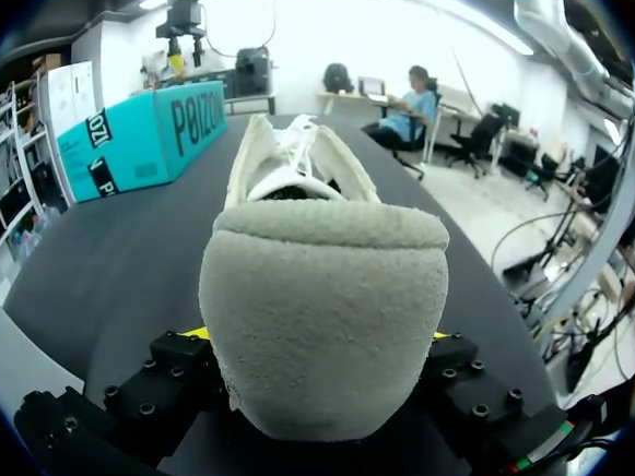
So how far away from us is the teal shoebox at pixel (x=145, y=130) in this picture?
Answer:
about 0.25 m
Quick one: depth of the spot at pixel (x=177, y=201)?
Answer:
about 0.27 m
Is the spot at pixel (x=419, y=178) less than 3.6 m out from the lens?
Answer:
yep
